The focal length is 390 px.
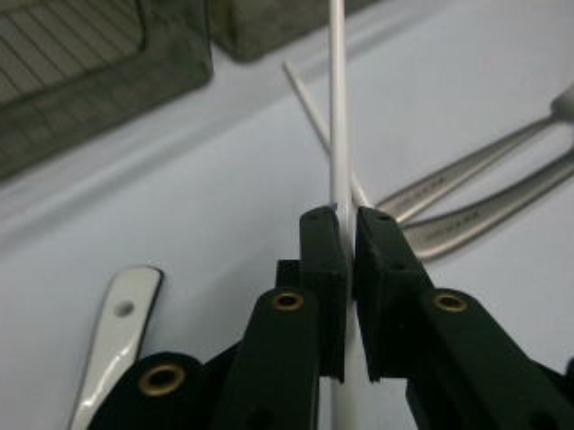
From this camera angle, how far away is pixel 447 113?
203mm

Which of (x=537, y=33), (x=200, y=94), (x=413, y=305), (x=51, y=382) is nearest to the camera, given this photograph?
(x=413, y=305)

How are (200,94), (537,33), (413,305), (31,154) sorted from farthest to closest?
(537,33)
(200,94)
(31,154)
(413,305)

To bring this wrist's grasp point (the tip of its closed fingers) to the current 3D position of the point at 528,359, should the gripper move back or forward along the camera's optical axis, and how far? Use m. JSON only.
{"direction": "back", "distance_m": 0.059}

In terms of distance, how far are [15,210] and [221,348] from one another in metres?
0.101

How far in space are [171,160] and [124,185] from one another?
22 millimetres

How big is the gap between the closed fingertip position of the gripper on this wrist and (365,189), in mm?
67

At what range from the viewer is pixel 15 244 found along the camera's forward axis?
153mm

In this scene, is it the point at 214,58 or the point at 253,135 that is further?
the point at 214,58

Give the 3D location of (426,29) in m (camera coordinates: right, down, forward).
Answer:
(0.090, -0.120, 0.245)

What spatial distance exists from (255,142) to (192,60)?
49 mm

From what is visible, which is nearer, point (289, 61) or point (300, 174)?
point (300, 174)

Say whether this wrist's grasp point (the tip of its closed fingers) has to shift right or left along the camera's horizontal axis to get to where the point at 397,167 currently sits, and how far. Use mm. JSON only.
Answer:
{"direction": "right", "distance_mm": 36}

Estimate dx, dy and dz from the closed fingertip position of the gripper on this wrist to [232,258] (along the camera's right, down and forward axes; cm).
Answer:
(-3.8, 1.0, 4.1)

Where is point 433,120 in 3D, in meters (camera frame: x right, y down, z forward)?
(0.077, -0.050, 0.200)

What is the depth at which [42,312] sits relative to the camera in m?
0.140

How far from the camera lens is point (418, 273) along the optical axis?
74 millimetres

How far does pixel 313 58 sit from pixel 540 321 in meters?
0.174

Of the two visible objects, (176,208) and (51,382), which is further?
(176,208)

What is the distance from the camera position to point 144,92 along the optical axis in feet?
0.588

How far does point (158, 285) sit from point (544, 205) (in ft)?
0.563

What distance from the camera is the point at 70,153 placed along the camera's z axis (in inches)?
6.90

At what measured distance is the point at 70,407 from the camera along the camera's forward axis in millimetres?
124

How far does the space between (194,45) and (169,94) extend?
1.01 inches

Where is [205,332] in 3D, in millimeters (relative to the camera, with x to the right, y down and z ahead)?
(-28, 41, 138)

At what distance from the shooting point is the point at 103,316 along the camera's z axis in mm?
136

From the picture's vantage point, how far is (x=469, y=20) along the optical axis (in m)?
0.252
